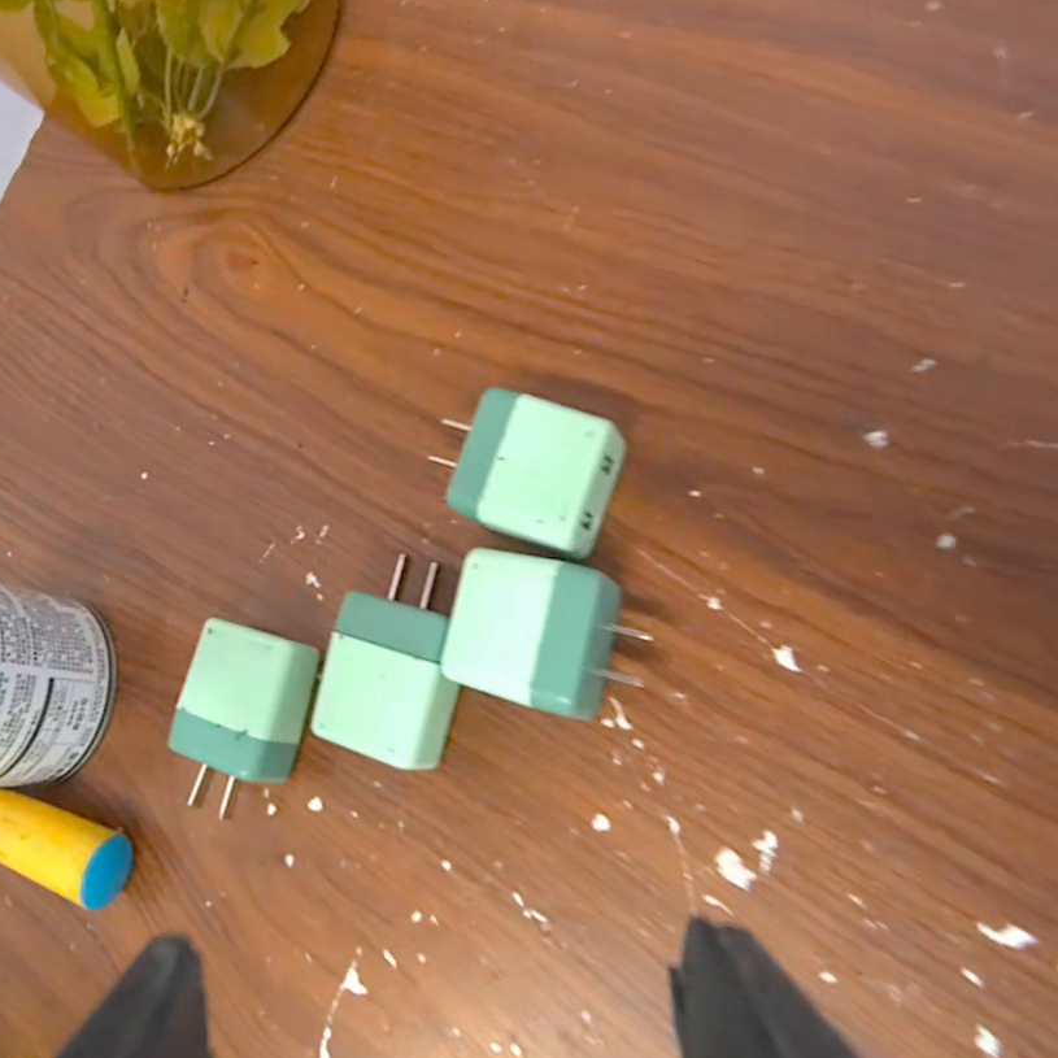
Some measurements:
If the camera pans right, will the teal plug @ (248, 687) drift toward the middle of the frame? No.
When pixel columns are numbered from the right, which object has the smaller column index, the teal plug @ (248, 687) or the mint green plug @ (534, 610)? The mint green plug.
